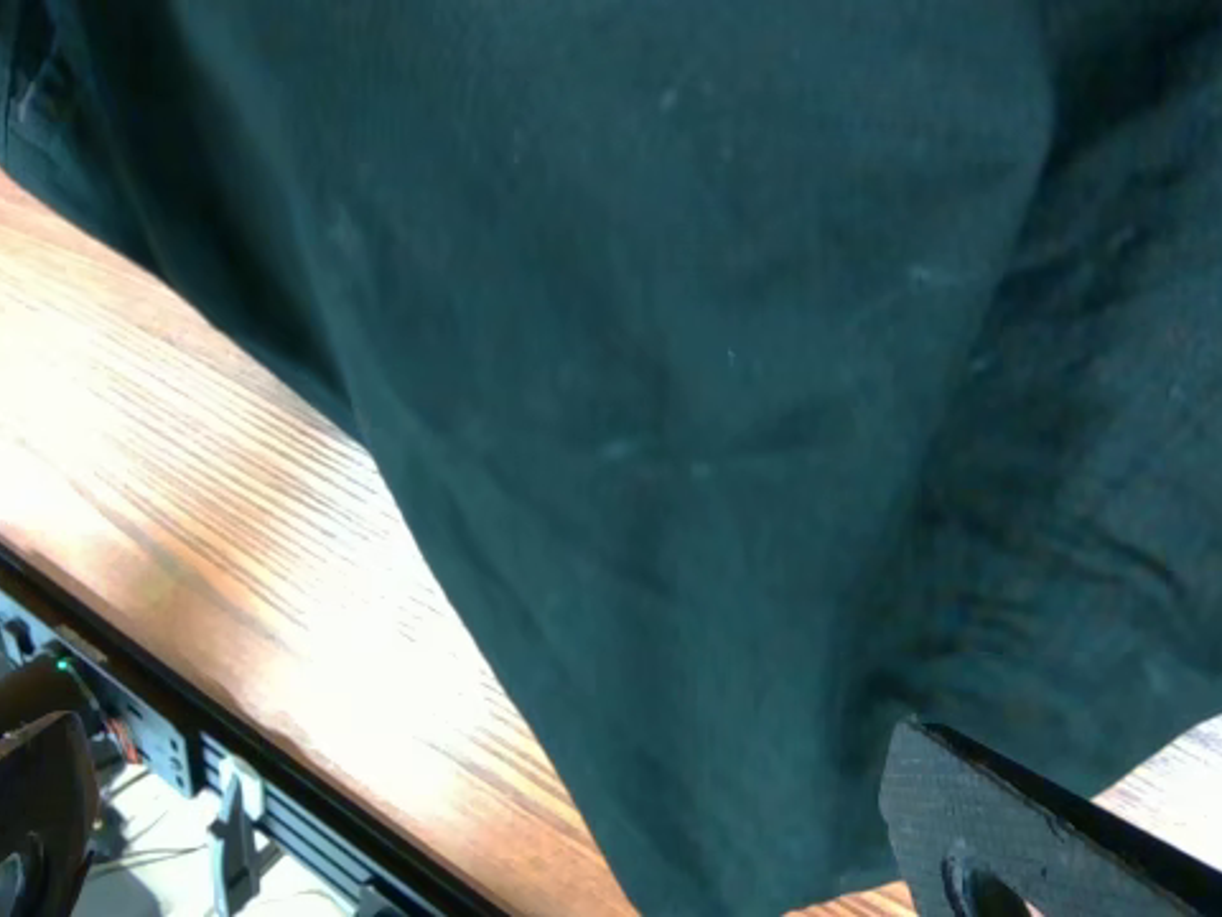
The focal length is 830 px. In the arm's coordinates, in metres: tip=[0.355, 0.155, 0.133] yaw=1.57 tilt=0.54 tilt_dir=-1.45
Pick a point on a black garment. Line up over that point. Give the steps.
Black garment: at (795, 306)
Spot straight below the gripper: (794, 383)
Offset right in the picture ≈ -0.003 m
Offset up in the picture ≈ 0.017 m
Picture right, in the arm's axes = (cos(yaw), sin(yaw)) = (cos(1.57), sin(1.57)) = (0.001, 1.000)
Picture up, in the arm's axes = (-sin(yaw), cos(yaw)) = (-1.000, 0.001)
Move = offset right · picture right + offset up · picture up = -0.003 · (0.001, 1.000) + 0.017 · (-1.000, 0.001) = (-0.017, -0.003) m
Target = tip + move = (0.355, 0.155) + (-0.017, -0.003) = (0.338, 0.152) m
Length of the move = √((-0.017)² + (-0.003)²) = 0.017 m
Lined up to begin with (within 0.02 m)? 0.017 < 0.02, so yes
